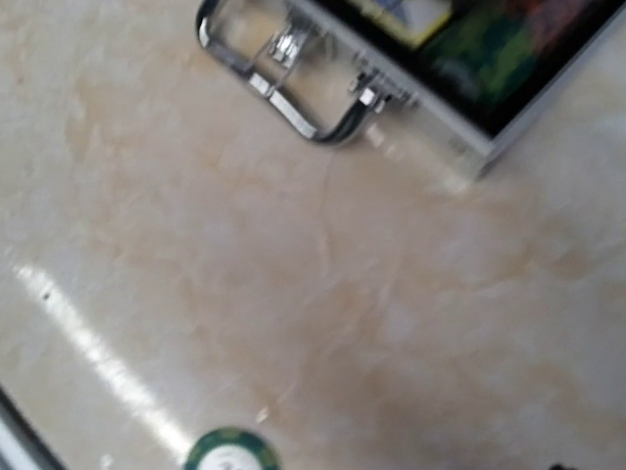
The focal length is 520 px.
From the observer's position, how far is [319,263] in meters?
0.224

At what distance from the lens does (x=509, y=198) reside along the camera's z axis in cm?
22.6

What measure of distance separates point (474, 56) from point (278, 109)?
0.089 meters

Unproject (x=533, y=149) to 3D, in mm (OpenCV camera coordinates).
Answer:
(103, -40, 231)

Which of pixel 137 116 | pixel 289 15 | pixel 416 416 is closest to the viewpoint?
pixel 416 416

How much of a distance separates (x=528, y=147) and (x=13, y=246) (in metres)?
0.252

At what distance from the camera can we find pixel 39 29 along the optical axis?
267 millimetres

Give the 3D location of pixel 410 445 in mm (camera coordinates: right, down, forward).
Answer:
(40, 86, 202)

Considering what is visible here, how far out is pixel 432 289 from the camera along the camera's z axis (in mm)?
218

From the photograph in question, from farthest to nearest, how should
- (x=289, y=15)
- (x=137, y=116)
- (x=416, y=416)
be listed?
1. (x=137, y=116)
2. (x=289, y=15)
3. (x=416, y=416)

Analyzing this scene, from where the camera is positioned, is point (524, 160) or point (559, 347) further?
point (524, 160)

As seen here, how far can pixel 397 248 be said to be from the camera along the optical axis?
22.3 centimetres

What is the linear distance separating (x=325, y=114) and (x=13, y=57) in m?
0.183

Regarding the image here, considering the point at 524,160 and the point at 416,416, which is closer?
the point at 416,416

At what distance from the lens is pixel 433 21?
0.223 meters

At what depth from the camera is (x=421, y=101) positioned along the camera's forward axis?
0.206 m

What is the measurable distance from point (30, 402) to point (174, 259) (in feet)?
0.315

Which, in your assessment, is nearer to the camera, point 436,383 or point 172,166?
point 436,383

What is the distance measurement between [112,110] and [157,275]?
0.090 metres

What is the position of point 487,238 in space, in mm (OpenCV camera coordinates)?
(76, 2, 222)

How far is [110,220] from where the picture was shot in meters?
0.235

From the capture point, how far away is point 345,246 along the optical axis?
8.85 inches
